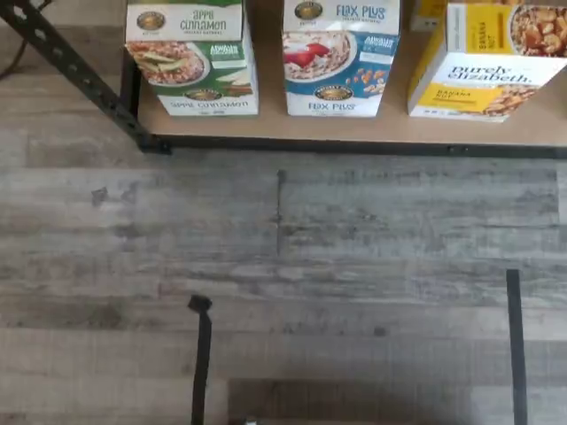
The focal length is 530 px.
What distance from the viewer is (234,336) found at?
79.6 centimetres

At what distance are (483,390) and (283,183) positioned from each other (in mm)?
420

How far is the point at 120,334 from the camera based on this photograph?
80.4 cm

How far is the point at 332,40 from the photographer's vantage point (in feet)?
1.887

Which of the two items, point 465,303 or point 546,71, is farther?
point 465,303

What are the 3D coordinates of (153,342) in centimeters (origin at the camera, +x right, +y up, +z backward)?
(-20.5, -17.9, -80.0)

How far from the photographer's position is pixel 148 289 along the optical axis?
0.811 meters

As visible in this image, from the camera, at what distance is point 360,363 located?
78.1 cm

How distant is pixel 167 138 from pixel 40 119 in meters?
0.237

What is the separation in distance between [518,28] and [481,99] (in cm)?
12.0

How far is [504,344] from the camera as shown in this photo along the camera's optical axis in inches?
30.58

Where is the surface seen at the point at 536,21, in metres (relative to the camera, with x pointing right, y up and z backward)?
(0.254, 0.208, -0.557)

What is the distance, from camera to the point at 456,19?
56.2 cm

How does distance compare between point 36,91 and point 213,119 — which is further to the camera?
point 36,91

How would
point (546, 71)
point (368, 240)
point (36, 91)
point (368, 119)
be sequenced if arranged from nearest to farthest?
1. point (546, 71)
2. point (368, 119)
3. point (368, 240)
4. point (36, 91)

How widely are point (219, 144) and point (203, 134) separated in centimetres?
5.1

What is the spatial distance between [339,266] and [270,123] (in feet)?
0.773

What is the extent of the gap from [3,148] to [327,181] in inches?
20.29

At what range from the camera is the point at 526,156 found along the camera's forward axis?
801 millimetres

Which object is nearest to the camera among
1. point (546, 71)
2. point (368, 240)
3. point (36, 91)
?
point (546, 71)

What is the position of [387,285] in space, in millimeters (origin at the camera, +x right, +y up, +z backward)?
(144, -94, -795)

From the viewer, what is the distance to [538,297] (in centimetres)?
78.5

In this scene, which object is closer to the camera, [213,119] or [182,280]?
[213,119]
